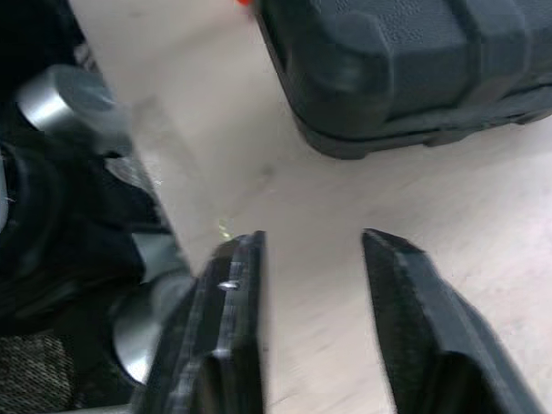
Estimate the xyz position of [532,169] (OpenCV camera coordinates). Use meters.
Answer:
(0.119, -0.017, 0.165)

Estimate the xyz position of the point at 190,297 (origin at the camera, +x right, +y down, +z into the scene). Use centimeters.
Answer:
(-1.6, 1.7, 6.6)

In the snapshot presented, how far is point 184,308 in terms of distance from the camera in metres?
0.064

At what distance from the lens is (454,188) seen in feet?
0.544

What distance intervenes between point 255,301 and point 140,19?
21.0cm

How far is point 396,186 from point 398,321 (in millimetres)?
106

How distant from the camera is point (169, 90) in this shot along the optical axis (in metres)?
0.198

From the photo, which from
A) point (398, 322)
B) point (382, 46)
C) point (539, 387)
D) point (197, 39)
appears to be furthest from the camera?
point (197, 39)

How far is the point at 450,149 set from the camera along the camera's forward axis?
0.171m

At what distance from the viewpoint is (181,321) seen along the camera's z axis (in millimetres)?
62

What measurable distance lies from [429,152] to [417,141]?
1.9 centimetres

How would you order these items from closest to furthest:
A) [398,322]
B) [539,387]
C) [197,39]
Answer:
1. [398,322]
2. [539,387]
3. [197,39]

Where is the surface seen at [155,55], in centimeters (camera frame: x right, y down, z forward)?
(-6.9, -8.8, 20.5)

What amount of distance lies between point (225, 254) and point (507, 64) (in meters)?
0.113

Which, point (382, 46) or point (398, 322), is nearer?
point (398, 322)

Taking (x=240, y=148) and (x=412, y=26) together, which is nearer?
(x=412, y=26)

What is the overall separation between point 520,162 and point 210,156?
148mm

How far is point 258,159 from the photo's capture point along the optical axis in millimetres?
178

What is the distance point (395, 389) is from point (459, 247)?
10.2cm

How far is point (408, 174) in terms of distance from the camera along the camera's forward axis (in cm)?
16.9

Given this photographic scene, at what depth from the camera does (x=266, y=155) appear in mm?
178

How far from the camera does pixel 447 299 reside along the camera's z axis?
0.208 ft

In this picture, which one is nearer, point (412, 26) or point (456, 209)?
point (412, 26)
